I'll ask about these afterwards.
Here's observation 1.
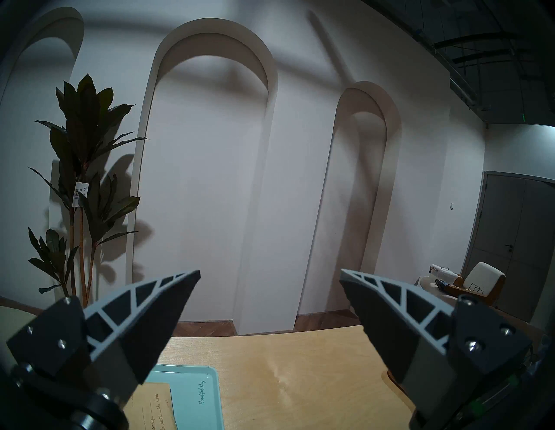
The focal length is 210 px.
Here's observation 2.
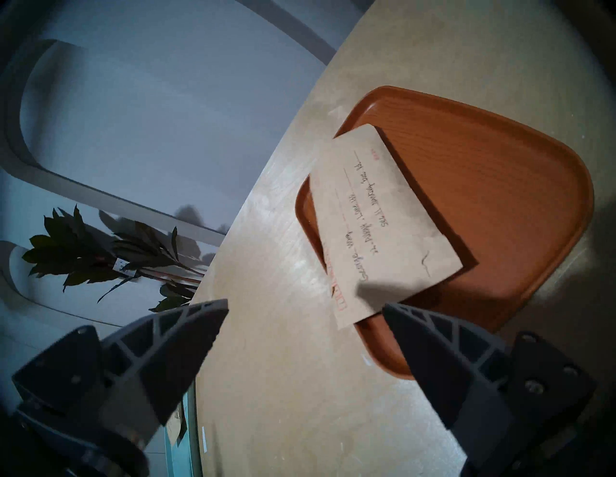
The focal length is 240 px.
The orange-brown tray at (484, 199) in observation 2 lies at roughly 0.13 m from the camera.
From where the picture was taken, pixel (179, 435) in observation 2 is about 0.40 m away.
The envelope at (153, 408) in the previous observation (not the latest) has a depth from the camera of 0.28 m.
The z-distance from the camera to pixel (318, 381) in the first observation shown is 0.43 m.
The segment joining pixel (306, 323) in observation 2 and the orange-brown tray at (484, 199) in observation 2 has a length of 0.18 m.
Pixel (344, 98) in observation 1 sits 1.80 m from the camera.
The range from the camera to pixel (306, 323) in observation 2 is 0.23 m.
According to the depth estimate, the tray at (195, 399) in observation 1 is 0.33 m from the camera.
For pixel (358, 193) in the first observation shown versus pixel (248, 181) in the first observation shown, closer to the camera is pixel (248, 181) in the first observation shown.
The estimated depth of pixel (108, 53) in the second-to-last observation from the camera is 0.95 m.
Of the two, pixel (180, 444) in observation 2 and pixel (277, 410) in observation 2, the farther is pixel (180, 444) in observation 2.
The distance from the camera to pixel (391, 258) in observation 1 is 2.09 m.
